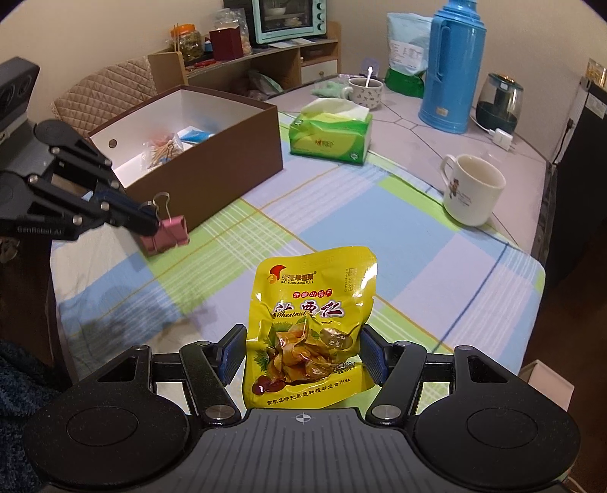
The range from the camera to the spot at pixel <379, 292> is 32.5 centimeters.
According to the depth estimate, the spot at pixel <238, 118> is 46.7 centimeters from the camera.
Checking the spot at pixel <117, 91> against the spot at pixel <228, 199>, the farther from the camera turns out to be the spot at pixel <117, 91>.
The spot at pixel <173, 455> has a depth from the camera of 4.0 centimeters.
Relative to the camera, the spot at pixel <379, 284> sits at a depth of 33.2 centimeters.
